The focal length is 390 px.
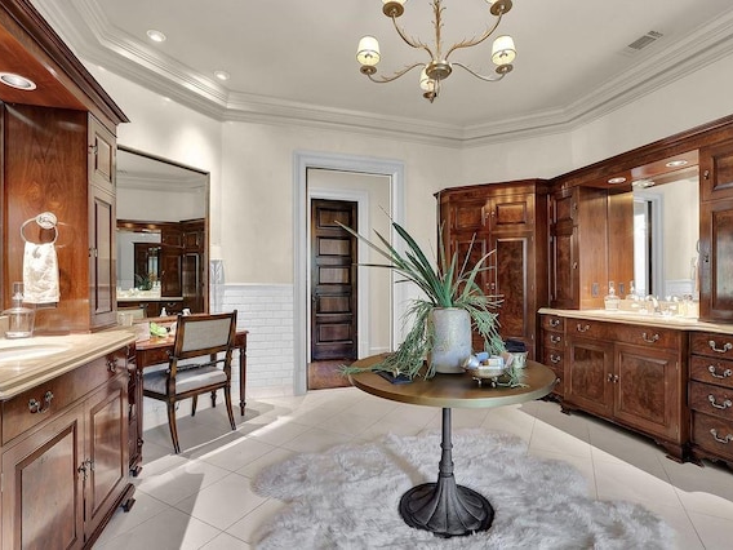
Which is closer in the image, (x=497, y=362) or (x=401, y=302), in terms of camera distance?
(x=497, y=362)

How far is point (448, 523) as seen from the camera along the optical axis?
6.11 feet

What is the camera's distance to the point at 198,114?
3782mm

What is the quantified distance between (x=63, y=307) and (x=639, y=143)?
448cm

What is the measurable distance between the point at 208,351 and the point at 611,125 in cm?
419

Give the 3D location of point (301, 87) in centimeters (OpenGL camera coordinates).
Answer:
(-62, 181, -381)

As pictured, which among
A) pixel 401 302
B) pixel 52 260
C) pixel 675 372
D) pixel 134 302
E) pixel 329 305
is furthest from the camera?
pixel 329 305

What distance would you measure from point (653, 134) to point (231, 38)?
3599mm

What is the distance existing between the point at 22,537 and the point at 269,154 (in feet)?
11.6

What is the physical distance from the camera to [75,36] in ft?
8.89

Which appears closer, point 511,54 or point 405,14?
point 511,54

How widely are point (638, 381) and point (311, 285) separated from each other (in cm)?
411

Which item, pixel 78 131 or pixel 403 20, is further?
pixel 403 20

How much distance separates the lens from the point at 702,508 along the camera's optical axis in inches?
79.9

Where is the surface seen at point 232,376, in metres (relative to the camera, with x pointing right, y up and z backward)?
(-1.30, -0.99, -3.89)

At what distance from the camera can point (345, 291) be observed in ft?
19.5

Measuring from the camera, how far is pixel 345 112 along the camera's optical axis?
14.0 feet

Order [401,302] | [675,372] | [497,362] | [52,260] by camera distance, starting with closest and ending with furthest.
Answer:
[497,362]
[52,260]
[675,372]
[401,302]

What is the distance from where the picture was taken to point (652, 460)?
2576 millimetres

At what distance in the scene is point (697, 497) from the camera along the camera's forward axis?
2127mm

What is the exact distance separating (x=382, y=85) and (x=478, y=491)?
11.3ft

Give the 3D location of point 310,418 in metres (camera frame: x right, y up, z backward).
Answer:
(-0.49, -1.26, -3.46)

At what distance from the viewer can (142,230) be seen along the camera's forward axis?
3.26 metres
